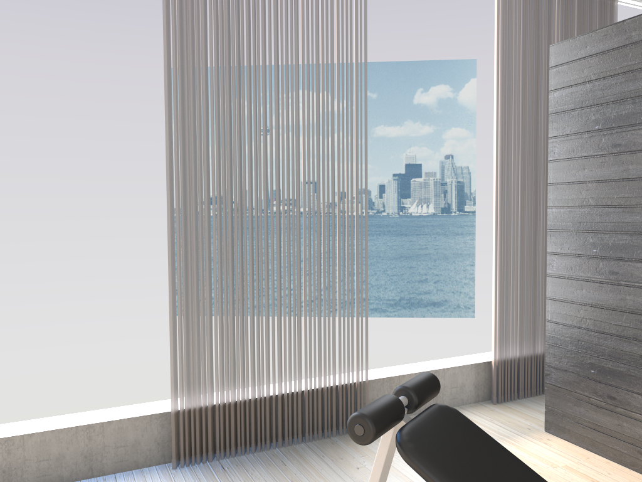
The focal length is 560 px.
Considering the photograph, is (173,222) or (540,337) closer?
(173,222)

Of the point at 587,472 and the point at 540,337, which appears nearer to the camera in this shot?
the point at 587,472

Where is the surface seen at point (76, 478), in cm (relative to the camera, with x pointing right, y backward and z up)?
(-114, -259, -111)

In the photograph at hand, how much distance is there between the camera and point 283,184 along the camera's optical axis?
2886 mm

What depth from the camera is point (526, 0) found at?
11.6ft

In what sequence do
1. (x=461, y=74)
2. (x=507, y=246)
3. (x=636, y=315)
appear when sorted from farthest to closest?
1. (x=461, y=74)
2. (x=507, y=246)
3. (x=636, y=315)

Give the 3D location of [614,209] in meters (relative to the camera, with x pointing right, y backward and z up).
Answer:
(1.43, -2.71, 0.15)

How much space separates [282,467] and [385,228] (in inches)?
1173

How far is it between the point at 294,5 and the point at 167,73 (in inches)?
30.5

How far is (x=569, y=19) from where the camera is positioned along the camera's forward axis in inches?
147

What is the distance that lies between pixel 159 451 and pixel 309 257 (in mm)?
1224

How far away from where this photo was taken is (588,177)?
2835 millimetres

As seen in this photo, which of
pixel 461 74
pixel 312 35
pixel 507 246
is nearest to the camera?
pixel 312 35

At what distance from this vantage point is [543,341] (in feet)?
12.3

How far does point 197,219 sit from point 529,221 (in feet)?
7.16

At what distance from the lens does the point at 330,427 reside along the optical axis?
10.1 ft

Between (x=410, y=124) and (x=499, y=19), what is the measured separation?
29.0m

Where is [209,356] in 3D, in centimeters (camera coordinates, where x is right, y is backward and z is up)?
(-55, -276, -57)

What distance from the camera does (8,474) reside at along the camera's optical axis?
8.11ft

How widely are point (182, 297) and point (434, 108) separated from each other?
30744 mm

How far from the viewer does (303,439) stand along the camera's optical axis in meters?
3.05

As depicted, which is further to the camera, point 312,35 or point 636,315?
point 312,35

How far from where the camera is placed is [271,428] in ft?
9.86
